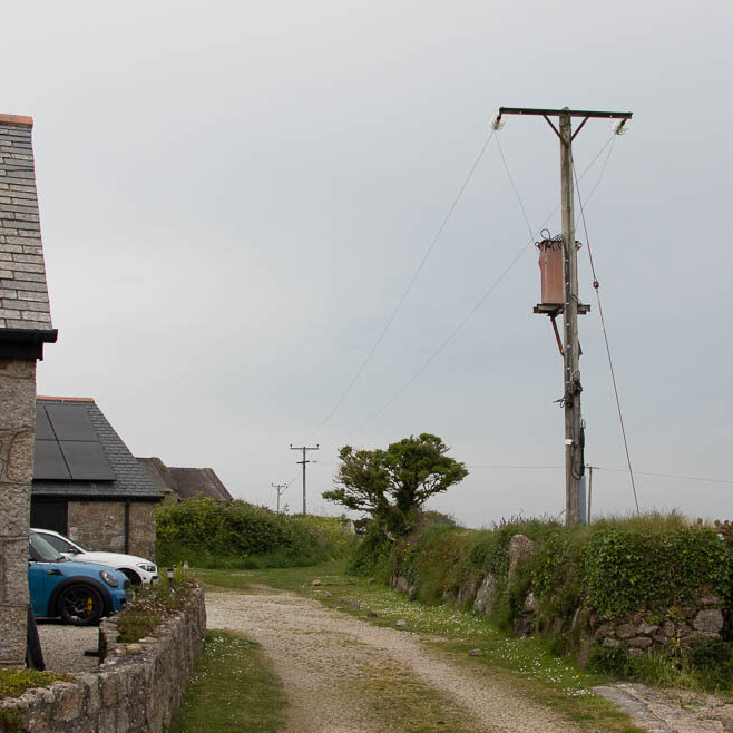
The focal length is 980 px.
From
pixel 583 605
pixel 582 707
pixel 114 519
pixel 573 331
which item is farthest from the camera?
pixel 114 519

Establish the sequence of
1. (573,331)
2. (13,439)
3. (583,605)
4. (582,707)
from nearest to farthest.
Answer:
(13,439), (582,707), (583,605), (573,331)

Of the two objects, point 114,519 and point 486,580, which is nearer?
point 486,580

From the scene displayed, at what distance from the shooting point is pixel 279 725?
28.9 feet

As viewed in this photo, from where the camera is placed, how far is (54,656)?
10947 millimetres

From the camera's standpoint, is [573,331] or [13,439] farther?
[573,331]

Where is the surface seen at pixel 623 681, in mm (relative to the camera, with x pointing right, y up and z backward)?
(2893, -3553, -10699)

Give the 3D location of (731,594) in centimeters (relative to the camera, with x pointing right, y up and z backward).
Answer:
(429, -268, -1112)

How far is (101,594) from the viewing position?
1439 centimetres

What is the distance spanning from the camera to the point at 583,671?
37.4 ft

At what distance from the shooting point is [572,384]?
50.4 ft

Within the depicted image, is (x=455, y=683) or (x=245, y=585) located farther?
(x=245, y=585)

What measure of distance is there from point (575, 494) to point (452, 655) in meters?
3.45

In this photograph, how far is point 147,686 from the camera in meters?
6.94

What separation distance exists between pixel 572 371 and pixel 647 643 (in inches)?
210

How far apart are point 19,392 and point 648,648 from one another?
7.42 metres

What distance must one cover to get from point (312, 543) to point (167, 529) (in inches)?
238

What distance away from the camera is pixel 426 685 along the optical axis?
35.6 ft

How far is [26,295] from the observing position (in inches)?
330

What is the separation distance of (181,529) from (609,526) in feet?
74.9

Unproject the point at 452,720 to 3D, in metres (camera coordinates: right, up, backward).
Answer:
(0.81, -3.35, -9.07)

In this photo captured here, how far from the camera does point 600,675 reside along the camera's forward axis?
11.0 m

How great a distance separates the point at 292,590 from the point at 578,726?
16.4 meters
